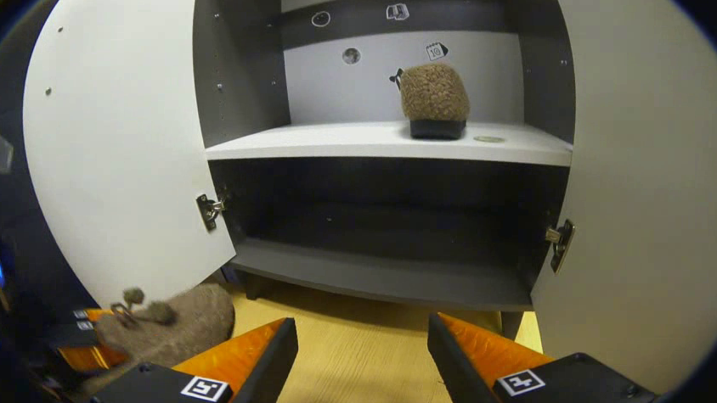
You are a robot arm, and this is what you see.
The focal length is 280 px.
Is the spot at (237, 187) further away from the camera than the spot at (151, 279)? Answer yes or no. yes
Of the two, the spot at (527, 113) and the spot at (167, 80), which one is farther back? the spot at (527, 113)
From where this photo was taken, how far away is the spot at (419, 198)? approximately 21.5 inches
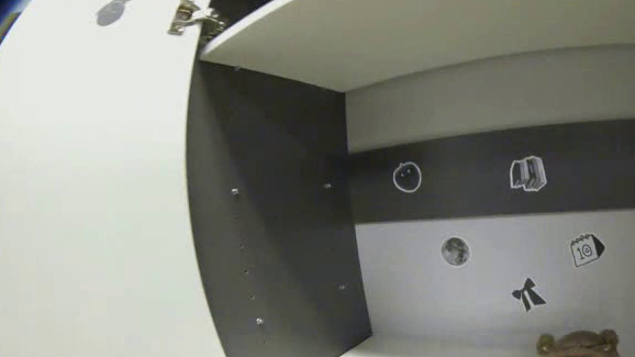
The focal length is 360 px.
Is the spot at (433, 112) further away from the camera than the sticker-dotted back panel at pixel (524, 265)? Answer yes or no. yes
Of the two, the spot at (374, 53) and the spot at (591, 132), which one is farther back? the spot at (374, 53)
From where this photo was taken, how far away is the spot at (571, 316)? approximately 11.8 inches
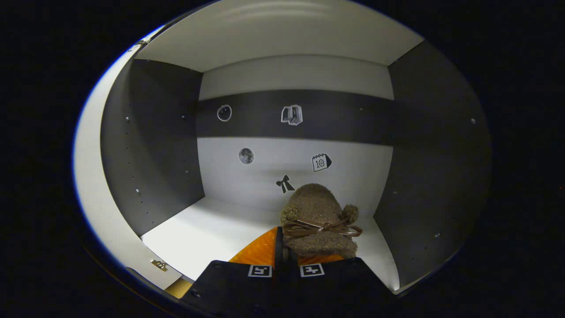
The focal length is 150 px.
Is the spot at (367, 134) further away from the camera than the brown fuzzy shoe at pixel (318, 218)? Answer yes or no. yes
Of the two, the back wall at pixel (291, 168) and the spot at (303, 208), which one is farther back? the back wall at pixel (291, 168)
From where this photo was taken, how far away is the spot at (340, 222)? approximately 4.7 inches
